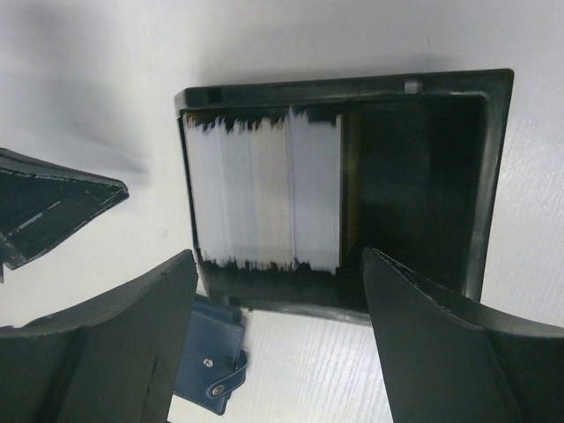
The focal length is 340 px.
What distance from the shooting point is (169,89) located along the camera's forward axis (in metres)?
0.260

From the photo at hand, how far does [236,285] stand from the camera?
203mm

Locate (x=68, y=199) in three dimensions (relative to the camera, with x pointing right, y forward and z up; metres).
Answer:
(-0.150, 0.235, 0.008)

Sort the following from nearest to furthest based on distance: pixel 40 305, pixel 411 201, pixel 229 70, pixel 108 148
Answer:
1. pixel 411 201
2. pixel 229 70
3. pixel 108 148
4. pixel 40 305

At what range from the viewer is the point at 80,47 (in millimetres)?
272

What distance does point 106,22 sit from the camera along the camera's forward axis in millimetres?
260

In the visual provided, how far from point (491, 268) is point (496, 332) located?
0.602ft

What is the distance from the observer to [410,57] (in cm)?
19.7

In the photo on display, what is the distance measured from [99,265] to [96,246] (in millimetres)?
21

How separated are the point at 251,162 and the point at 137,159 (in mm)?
153

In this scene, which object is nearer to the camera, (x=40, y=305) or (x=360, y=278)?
(x=360, y=278)

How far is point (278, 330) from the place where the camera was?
12.06 inches

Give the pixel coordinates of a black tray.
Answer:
[493, 177]

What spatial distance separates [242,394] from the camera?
33.9 cm

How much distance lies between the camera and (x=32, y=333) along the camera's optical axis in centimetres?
5.7

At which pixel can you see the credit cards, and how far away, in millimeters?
[264, 189], 185 millimeters

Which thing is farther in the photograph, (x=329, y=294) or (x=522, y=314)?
(x=522, y=314)

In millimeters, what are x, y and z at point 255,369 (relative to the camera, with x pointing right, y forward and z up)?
(-29, 326, -151)

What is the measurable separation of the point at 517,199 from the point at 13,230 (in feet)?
1.012
